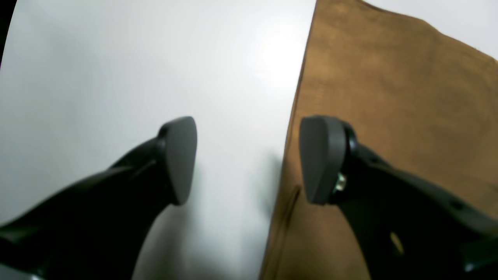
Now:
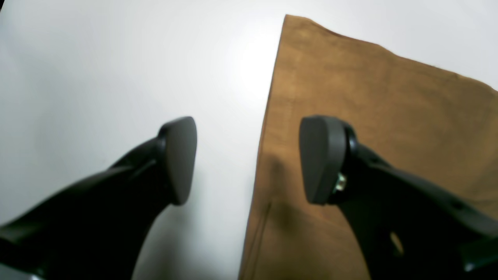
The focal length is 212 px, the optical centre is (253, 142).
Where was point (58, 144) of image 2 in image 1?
[83, 125]
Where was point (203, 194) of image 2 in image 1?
[229, 178]
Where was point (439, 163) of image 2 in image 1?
[482, 152]
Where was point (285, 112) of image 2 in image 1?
[317, 94]
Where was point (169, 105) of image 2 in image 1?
[195, 86]
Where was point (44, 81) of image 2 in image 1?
[67, 60]
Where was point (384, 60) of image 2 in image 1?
[428, 38]
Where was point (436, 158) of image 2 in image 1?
[478, 147]
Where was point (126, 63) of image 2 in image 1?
[150, 41]
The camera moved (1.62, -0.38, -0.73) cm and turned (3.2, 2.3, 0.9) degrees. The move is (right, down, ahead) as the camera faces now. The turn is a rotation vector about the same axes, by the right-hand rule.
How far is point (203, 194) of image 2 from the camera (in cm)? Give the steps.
Match in image 1: (229, 178)
Lens distortion: small
Corrected for the turn = (229, 178) rotated by (-3.2, -2.3, -0.9) degrees = (221, 191)
Parallax in x = 221 - 203 = 18 px
Pixels from centre = 221 - 253 = -32 px
Depth = (focal length * move right - pixels from centre * move ahead) / parallax = (212 * 1.62 - (-32) * (-0.73)) / 18 = (343.44 - 23.36) / 18 = 320.08 / 18 = 17.8 cm
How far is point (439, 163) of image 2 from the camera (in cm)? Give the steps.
Match in image 1: (482, 152)
Lens distortion: too large to triangulate
Depth by eye ≈ 17.6 cm
